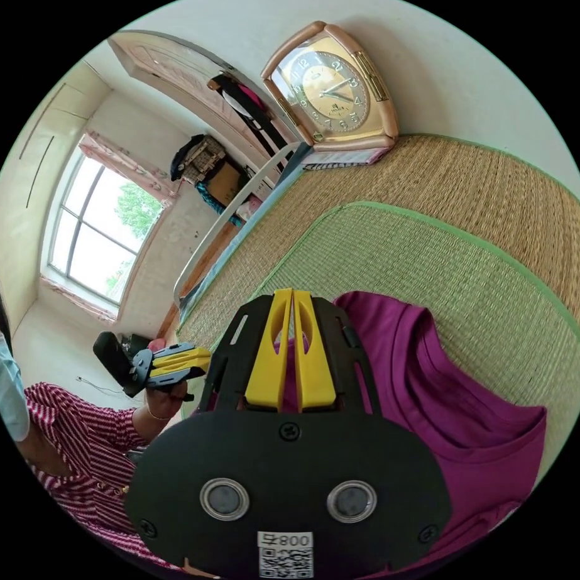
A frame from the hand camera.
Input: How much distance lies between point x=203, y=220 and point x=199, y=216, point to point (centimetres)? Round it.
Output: 8 centimetres
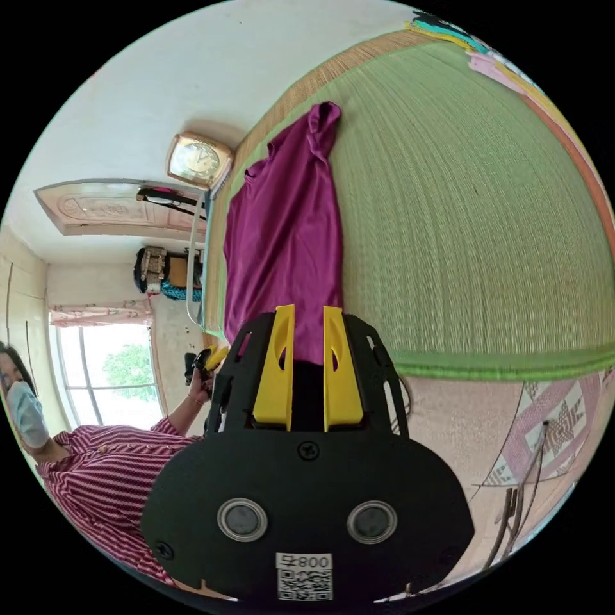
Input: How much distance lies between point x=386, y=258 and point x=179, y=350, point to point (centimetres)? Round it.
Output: 329 centimetres
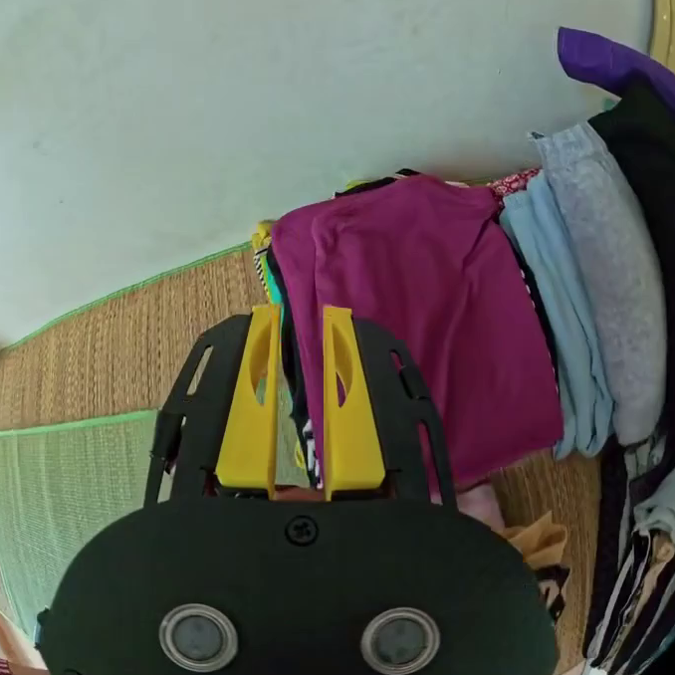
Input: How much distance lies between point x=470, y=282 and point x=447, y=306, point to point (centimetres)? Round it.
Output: 5 centimetres
